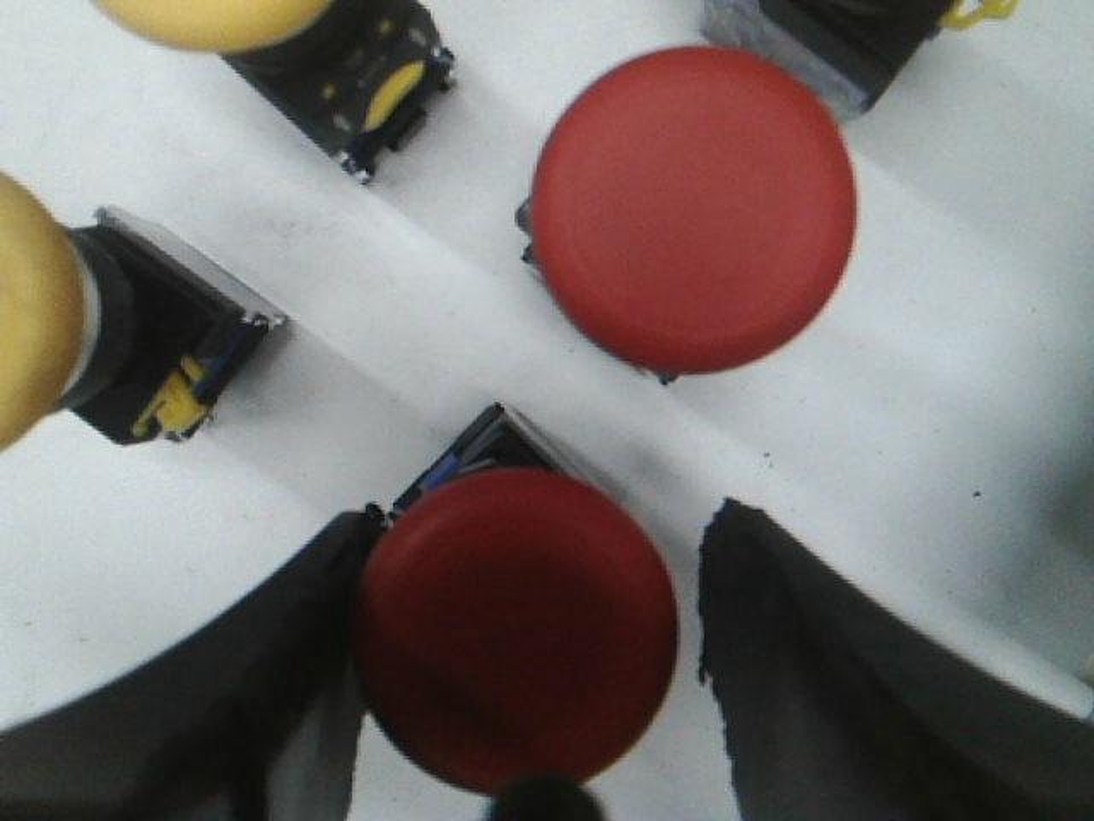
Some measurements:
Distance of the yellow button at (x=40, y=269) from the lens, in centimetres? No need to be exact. Roughly 10 centimetres.
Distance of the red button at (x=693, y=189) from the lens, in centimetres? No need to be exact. Roughly 10 centimetres.
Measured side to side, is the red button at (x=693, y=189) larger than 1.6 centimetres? yes
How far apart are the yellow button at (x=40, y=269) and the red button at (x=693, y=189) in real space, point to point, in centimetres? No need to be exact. Looks like 8 centimetres.
